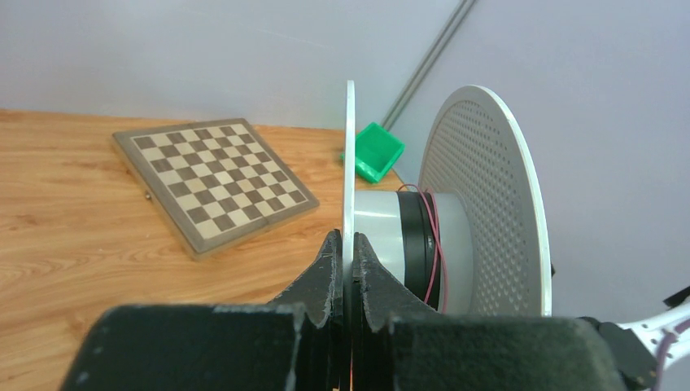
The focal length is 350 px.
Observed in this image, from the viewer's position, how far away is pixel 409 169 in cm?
110.0

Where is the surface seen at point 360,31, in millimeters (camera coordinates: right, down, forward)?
(22, -396, 831)

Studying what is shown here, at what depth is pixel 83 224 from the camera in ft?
1.668

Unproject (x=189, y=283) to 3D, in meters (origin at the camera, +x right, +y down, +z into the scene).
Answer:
(-0.243, 0.127, 0.526)

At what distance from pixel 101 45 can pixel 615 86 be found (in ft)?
3.152

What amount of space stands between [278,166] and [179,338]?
0.758 m

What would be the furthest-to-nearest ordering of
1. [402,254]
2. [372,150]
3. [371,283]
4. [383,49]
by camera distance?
[372,150]
[383,49]
[402,254]
[371,283]

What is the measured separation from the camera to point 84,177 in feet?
1.834

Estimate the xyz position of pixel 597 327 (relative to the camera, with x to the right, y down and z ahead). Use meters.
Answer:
(0.224, 0.117, 0.317)

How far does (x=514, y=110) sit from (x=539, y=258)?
0.850m

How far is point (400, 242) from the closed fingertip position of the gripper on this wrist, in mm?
37

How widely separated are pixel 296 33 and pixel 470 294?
28.65 inches

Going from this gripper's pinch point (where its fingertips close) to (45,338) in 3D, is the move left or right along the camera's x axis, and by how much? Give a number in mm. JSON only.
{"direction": "left", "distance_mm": 350}

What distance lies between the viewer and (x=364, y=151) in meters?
0.992

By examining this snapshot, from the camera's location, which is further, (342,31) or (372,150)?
(372,150)

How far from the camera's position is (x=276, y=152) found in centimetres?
84.1

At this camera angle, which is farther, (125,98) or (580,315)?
(580,315)

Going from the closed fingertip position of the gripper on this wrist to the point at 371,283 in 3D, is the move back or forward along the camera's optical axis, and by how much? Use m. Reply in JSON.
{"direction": "back", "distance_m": 0.059}

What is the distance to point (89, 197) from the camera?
0.542 metres

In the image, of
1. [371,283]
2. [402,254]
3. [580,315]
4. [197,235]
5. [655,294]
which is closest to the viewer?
[371,283]

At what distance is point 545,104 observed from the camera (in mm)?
804

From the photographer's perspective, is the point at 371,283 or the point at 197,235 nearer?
the point at 371,283

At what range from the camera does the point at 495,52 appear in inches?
34.68

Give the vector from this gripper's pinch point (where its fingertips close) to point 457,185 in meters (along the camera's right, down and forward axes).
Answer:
(0.058, -0.025, 0.039)

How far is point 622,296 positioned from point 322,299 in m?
0.885

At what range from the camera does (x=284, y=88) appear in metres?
0.842

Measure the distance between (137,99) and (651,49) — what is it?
3.246ft
